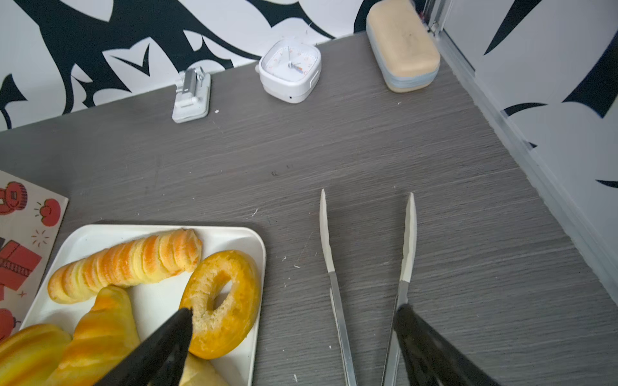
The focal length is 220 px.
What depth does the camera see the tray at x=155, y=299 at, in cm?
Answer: 26.5cm
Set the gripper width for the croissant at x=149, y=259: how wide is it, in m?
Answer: 0.051m
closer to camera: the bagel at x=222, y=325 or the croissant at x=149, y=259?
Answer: the bagel
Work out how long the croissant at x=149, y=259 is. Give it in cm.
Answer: 19.8cm
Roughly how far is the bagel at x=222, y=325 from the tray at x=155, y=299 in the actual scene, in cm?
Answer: 12.0cm
